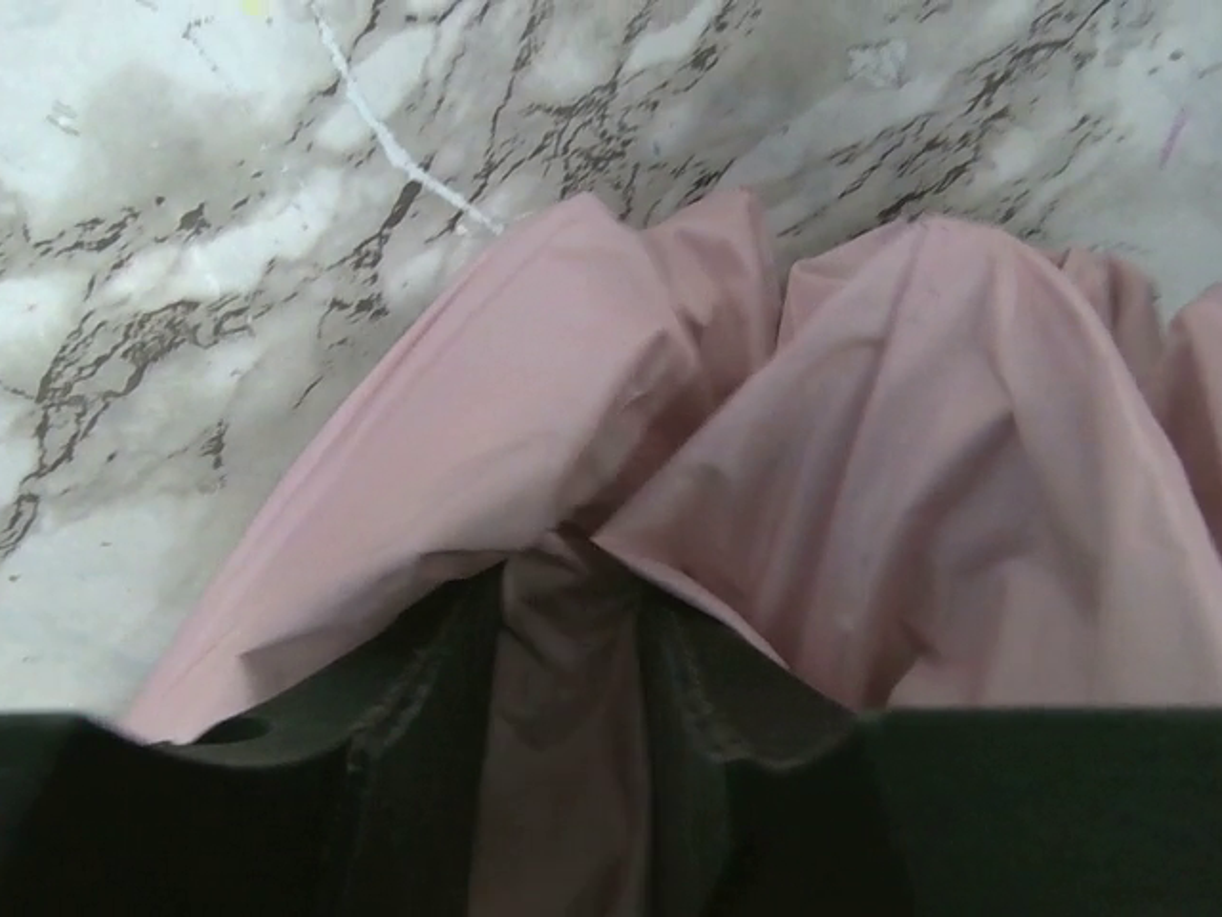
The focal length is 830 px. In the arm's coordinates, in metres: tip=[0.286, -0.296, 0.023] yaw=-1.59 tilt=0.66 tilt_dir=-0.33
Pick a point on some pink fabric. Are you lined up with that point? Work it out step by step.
Pink fabric: pixel (953, 530)
Where the gripper would land, going straight down: (568, 572)
Gap right in the picture: about 0.057 m
Gap up in the picture: about 0.014 m
Picture right, in the arm's axes = (cos(yaw), sin(yaw)) = (cos(-1.59), sin(-1.59)) = (-0.019, -1.000)
Picture up, in the arm's axes = (-sin(yaw), cos(yaw)) = (1.000, -0.019)
Move = gap right * picture right + gap up * picture up = 0.057 * (-0.019, -1.000) + 0.014 * (1.000, -0.019) = (0.013, -0.057) m
Goal = tip + move = (0.286, -0.296) + (0.013, -0.057) = (0.299, -0.353) m
Length of the move = sqrt(0.013^2 + (-0.057)^2) = 0.058 m
Lined up (within 0.02 m)? 0.058 >= 0.02, so no
